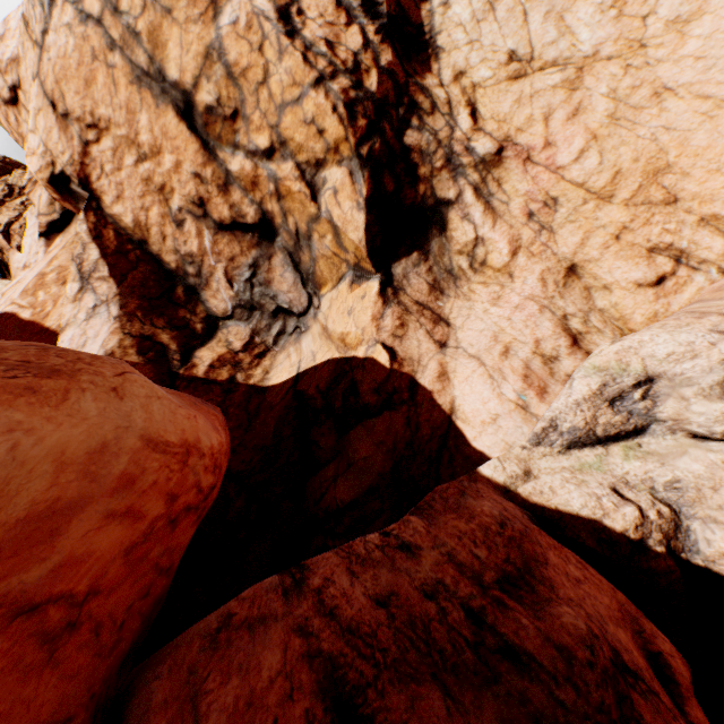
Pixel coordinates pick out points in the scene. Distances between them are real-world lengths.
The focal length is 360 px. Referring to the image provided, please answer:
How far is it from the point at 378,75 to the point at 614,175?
7.56 metres

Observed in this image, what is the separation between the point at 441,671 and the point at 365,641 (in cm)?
89

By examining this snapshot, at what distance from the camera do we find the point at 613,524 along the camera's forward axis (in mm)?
6434

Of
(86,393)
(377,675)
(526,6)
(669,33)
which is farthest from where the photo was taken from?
(526,6)

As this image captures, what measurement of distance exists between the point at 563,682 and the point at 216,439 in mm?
5957

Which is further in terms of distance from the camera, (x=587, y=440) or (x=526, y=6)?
(x=526, y=6)

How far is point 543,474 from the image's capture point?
729cm

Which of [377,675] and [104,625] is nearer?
[377,675]

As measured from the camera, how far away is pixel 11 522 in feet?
11.5

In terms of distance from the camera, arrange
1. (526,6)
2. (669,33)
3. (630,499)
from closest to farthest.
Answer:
(630,499) → (669,33) → (526,6)

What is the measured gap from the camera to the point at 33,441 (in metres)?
3.75

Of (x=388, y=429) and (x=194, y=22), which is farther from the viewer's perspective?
(x=194, y=22)

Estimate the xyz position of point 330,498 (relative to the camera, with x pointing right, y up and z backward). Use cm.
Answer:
(-80, -350, -930)

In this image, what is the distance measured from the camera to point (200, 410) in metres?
6.80

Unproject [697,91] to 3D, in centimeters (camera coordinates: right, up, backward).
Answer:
(933, 754, -1007)

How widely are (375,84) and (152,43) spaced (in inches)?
291

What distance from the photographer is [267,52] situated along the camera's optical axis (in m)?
10.8

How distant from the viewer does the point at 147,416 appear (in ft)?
17.1

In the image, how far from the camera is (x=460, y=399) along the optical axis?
9438 mm

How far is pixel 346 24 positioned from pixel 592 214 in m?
9.29

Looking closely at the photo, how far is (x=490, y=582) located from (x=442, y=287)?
30.3ft

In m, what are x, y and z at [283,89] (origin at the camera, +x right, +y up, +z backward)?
(-2.39, 8.26, -10.99)

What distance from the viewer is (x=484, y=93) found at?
38.4 feet
